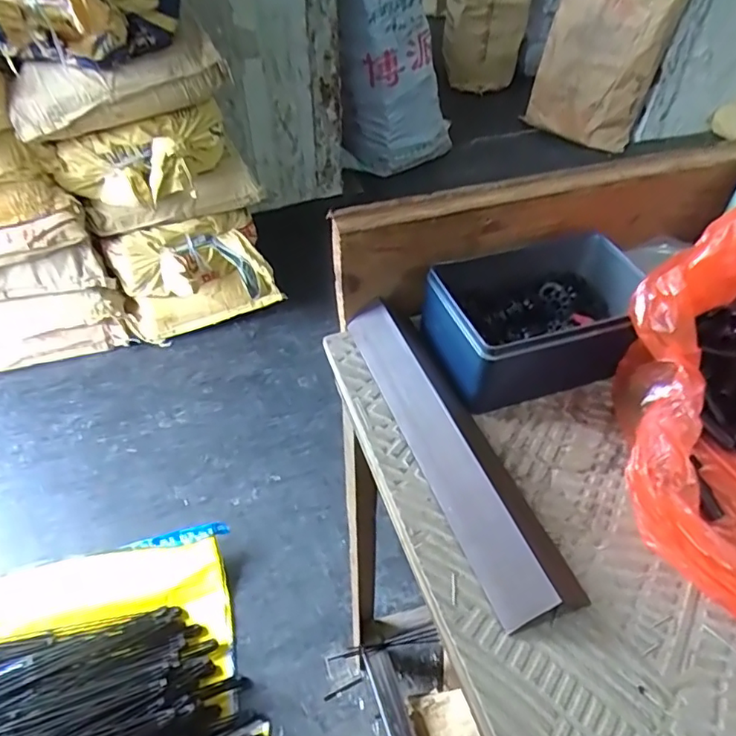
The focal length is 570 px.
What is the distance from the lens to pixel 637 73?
2.352 m

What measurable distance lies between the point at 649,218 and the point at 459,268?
188mm

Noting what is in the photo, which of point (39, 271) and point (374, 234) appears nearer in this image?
point (374, 234)

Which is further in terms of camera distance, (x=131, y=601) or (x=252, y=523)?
(x=252, y=523)

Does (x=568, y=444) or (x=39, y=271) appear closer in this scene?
(x=568, y=444)

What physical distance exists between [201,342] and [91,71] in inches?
28.74

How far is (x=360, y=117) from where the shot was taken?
82.13 inches

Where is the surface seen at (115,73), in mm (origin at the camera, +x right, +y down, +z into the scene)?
(-470, -548, 1060)

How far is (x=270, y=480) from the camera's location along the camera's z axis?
1.293m

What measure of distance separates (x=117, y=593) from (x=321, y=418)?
1.876ft

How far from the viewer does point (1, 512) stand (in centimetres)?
125.6

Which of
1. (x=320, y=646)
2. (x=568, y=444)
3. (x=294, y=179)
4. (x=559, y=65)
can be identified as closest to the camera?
(x=568, y=444)

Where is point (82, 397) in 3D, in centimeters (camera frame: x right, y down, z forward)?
(-74.8, 7.7, 149.1)

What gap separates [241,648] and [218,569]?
150 mm

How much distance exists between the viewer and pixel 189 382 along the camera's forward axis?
4.786 feet

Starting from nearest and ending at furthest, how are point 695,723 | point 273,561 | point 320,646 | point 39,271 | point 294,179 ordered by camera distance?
point 695,723 < point 320,646 < point 273,561 < point 39,271 < point 294,179

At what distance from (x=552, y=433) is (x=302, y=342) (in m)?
1.275

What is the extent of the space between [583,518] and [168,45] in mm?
1188

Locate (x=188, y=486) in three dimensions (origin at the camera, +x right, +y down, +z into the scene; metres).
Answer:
(-0.398, 0.263, 1.259)

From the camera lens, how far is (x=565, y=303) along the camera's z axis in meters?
0.430

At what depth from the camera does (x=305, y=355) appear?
158.6 centimetres

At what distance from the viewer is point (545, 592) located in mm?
279

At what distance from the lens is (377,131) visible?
7.087ft
